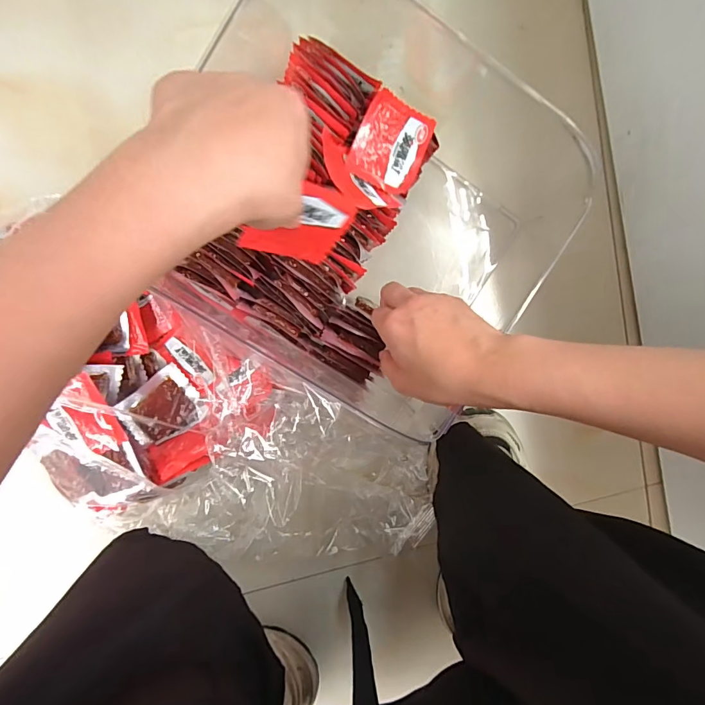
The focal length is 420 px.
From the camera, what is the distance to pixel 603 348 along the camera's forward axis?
9.24 inches

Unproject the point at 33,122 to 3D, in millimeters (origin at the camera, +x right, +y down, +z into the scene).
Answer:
(-290, -209, 379)

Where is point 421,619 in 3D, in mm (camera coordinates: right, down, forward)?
(78, 303, 474)

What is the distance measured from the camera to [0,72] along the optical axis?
0.374m

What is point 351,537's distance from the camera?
0.442 m

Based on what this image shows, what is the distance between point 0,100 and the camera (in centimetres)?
37.7

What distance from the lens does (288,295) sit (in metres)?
0.369

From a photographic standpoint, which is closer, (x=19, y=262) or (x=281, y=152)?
(x=19, y=262)

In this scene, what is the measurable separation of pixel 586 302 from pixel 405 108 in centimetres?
30.2

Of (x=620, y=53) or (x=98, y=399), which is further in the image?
(x=620, y=53)

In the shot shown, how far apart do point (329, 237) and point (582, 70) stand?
1.120 feet

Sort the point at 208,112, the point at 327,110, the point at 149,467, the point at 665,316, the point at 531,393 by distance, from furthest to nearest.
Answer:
the point at 665,316, the point at 149,467, the point at 327,110, the point at 531,393, the point at 208,112

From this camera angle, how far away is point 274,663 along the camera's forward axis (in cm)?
38.6

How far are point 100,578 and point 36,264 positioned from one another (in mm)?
275

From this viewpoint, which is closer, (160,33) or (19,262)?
(19,262)

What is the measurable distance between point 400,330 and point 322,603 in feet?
1.223

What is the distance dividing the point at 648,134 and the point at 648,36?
80 millimetres

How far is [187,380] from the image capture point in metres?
0.417

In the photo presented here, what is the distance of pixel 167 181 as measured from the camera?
0.149 metres

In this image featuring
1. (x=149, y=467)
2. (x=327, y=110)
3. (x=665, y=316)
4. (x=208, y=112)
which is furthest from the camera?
(x=665, y=316)

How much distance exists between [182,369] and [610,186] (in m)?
0.479

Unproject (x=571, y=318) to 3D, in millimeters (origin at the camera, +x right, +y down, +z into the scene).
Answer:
(259, -40, 494)

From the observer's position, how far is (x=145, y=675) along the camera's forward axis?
10.35 inches
